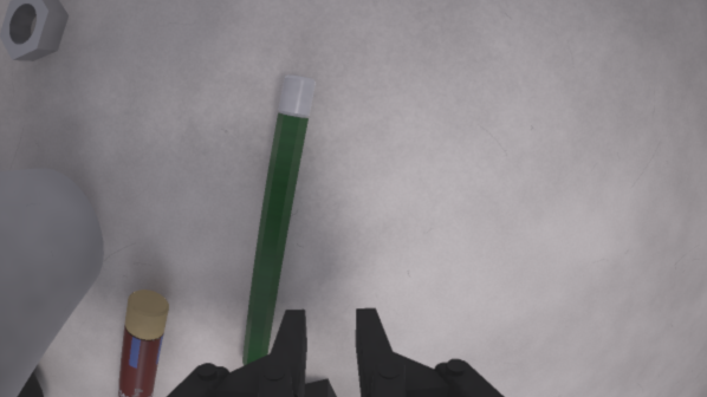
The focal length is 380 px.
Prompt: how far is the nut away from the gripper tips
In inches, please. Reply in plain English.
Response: From the end effector fingertips to the nut it is 6.6 inches.

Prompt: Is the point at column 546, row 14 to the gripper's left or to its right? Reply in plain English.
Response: Relative to my fingers, the point at column 546, row 14 is on my right.

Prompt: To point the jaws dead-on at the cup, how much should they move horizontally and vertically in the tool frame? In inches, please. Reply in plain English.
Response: Depth aside, aligning with the cup needs a move of 3.4 inches left and 0.9 inches up.

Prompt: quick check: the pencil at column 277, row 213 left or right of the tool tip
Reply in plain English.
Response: In this image, the pencil at column 277, row 213 sits on the gripper's left.

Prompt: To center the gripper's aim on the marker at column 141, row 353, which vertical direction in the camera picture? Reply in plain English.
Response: Pointing the TCP at the marker at column 141, row 353 means moving it in the image down.

